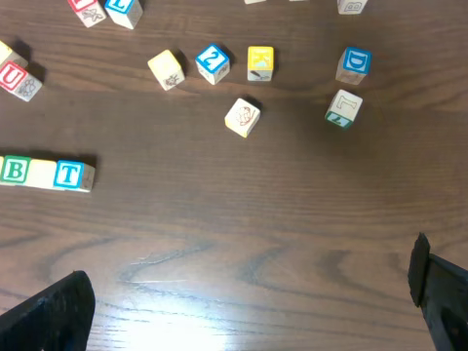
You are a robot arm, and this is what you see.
Q: Which side of the fingers is the green block near (17, 164) on, and how far over?
A: left: 25.6 centimetres
Q: The pale block near (242, 117) closer than 10 centimetres to the fingertips?
A: nope
Q: if the hand moves 10 centimetres straight ahead, does it still fall short of the green block near (17, 164)
A: yep
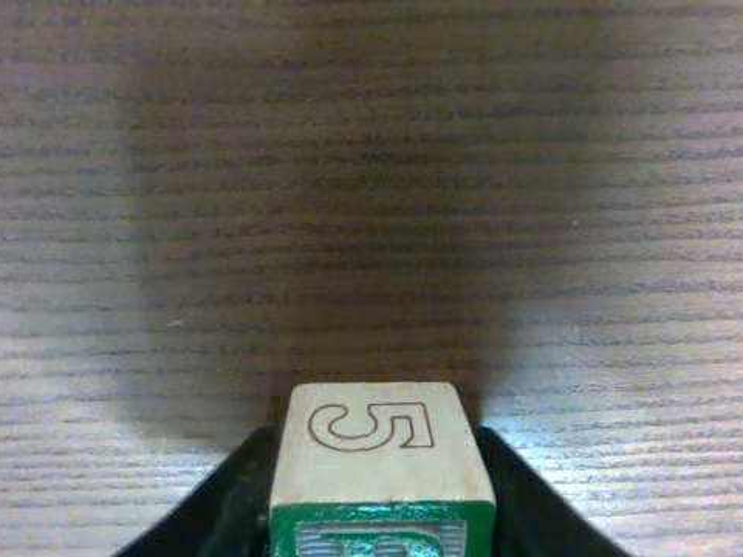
Q: Which side of the fingers is the block near (381, 480) on, and how far over?
A: right: 0.3 centimetres
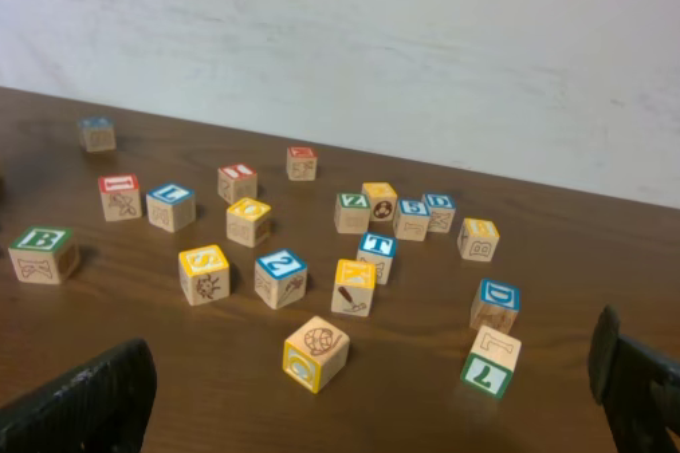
Q: Which side of the fingers is the block near (318, 342) on, and how far over?
A: left: 3.3 centimetres
